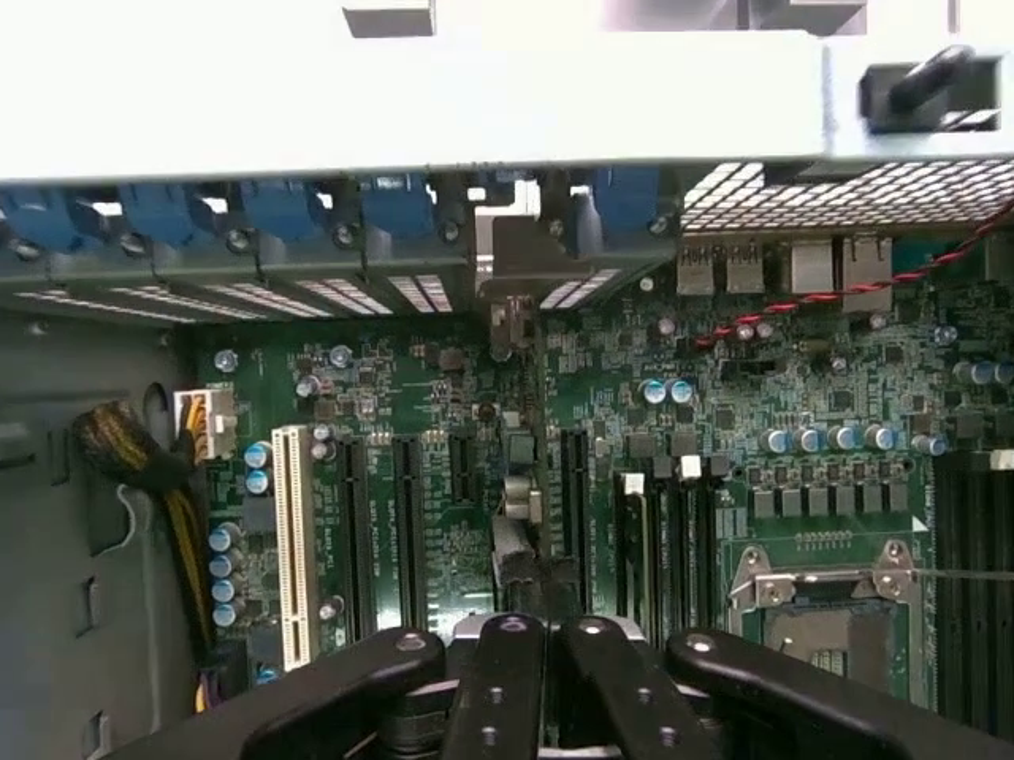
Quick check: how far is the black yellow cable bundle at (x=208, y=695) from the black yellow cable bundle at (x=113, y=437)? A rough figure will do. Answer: 100 mm.
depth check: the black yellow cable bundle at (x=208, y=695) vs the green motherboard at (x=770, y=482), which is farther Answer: The green motherboard.
